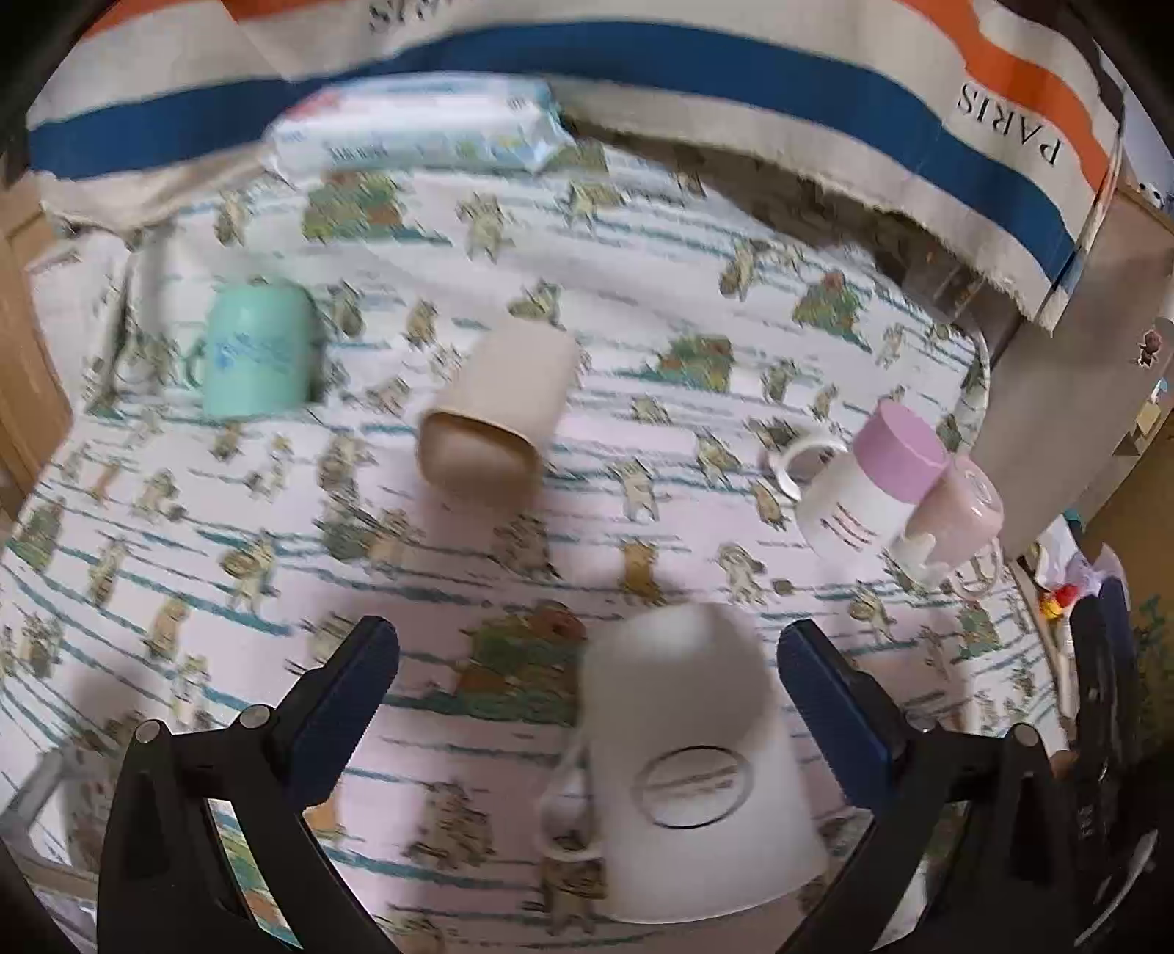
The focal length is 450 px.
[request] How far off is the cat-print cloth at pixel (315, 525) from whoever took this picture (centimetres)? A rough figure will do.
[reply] Around 22 cm
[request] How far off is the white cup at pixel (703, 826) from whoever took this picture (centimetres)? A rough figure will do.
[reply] Around 10 cm
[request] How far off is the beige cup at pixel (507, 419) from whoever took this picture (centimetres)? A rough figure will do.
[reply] Around 21 cm
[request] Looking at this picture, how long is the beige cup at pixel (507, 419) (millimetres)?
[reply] Around 114 mm
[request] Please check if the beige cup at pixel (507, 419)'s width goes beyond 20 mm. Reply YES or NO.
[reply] YES
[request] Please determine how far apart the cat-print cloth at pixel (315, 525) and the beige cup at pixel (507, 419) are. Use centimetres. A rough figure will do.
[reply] Around 12 cm
